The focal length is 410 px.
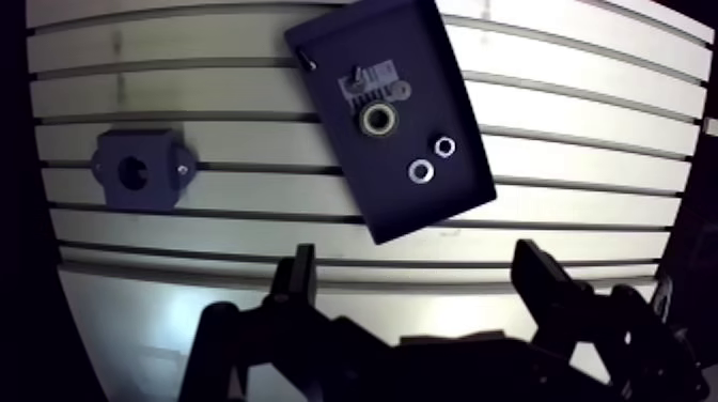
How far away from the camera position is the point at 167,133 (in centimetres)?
34.8

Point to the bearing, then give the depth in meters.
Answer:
(377, 119), 0.360 meters

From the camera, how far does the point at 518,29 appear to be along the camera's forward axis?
1.115ft

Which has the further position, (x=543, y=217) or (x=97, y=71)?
(x=543, y=217)

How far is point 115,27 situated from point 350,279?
356 millimetres

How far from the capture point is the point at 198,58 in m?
0.341

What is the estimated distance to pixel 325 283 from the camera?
0.440 meters

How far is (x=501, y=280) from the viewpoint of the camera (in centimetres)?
44.4

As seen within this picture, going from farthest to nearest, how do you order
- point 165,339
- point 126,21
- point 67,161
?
point 165,339
point 67,161
point 126,21

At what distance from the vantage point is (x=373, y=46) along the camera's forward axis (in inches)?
13.21

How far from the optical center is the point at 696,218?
4.690 ft

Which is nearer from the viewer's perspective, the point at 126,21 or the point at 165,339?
the point at 126,21

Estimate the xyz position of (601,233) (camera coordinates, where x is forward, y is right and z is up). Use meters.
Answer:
(0.423, 0.310, -0.034)

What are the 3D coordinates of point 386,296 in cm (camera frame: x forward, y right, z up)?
(43.3, 4.6, -9.8)

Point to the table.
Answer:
(598, 160)

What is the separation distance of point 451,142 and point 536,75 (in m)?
0.113

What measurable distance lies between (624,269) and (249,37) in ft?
1.726

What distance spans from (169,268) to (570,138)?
0.460 m

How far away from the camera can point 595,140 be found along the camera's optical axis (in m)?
0.384
